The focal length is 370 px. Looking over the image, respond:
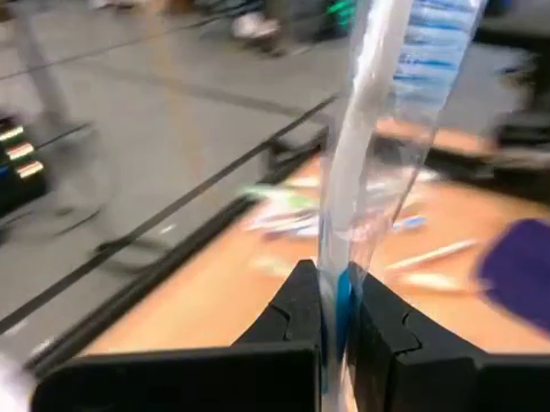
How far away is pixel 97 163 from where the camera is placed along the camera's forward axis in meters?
2.57

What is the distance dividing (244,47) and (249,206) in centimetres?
447.3

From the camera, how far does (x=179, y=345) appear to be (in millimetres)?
394

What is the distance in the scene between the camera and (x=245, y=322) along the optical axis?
41.0 centimetres

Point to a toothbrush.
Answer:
(354,143)

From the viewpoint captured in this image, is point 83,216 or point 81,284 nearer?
point 81,284

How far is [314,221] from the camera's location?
0.52m

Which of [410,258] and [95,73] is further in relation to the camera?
[95,73]

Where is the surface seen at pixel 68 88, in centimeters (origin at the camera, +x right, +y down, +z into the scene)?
(-203.1, -115.5, 374.9)

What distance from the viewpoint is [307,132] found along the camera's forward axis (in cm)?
268.7

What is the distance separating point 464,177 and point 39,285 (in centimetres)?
179.3

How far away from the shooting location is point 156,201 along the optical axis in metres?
2.14

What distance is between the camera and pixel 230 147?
8.506ft

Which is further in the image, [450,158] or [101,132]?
[101,132]

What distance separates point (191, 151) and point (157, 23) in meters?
3.87

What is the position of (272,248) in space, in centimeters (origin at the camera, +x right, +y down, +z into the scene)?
(-0.3, 5.8, 49.9)

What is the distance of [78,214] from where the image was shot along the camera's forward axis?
2.11m

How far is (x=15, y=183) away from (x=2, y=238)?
1.190 ft
